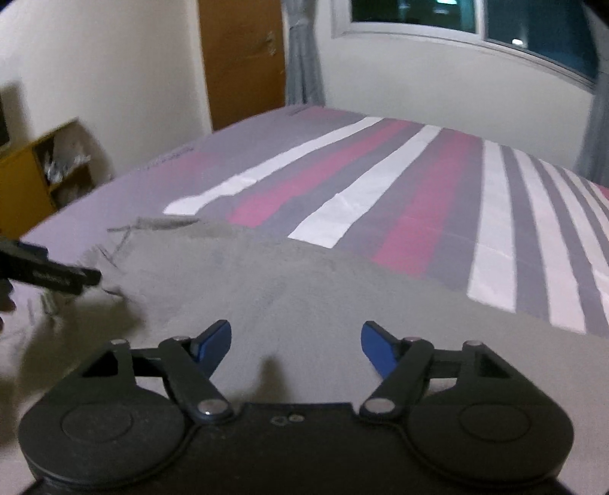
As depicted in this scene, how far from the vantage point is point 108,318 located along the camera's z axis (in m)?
0.246

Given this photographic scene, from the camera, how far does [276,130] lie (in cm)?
74.4

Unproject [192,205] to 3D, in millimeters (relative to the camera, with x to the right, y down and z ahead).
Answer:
(-165, -86, 416)

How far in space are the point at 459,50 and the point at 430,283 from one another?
160.4 cm

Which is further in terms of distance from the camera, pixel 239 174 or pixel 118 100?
pixel 118 100

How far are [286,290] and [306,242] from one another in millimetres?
78

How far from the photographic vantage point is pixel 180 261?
1.030 ft

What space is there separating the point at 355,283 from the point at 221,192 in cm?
28.5

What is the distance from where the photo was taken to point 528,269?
264 mm

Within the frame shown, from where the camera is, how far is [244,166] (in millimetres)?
525

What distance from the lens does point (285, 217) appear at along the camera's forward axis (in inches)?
14.54

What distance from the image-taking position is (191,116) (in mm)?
2109

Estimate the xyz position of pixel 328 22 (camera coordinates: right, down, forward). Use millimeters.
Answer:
(191, -1484, 1294)

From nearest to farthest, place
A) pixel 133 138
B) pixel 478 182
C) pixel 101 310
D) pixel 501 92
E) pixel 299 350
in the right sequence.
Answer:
pixel 299 350 → pixel 101 310 → pixel 478 182 → pixel 501 92 → pixel 133 138

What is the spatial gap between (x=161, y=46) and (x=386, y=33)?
1660 mm

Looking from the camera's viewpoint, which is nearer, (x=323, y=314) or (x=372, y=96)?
(x=323, y=314)

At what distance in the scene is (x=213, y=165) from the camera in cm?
54.8

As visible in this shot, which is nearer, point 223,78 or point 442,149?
point 442,149

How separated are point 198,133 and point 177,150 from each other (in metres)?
1.906

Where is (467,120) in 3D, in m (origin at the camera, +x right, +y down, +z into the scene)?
(0.956, -0.789, 1.245)

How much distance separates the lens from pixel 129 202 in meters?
0.453

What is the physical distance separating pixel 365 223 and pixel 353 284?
112 millimetres

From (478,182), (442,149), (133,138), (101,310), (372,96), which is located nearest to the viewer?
(101,310)
